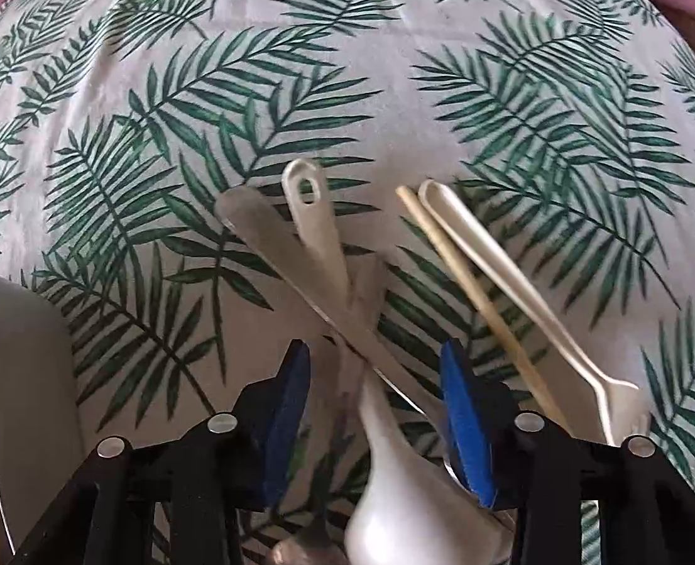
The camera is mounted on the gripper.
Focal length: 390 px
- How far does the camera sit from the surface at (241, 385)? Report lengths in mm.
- I'd estimate 133 millimeters.
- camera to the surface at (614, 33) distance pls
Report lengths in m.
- Approximately 0.196 meters.
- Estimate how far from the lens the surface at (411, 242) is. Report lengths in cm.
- Around 14.8 centimeters.
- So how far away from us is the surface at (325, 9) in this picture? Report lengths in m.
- Depth: 0.191 meters.
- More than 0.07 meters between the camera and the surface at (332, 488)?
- yes
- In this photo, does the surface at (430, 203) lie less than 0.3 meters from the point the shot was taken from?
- yes
